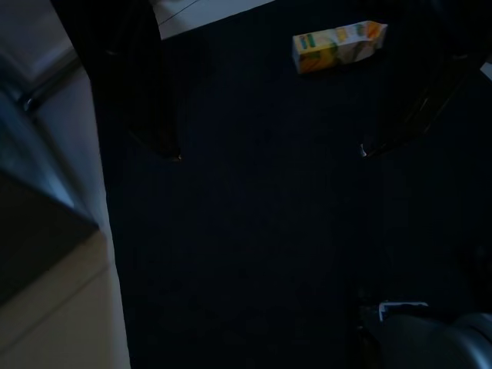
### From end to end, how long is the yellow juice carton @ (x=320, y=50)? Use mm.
Around 215 mm.

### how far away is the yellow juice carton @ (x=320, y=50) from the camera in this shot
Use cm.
Around 72.3 cm.

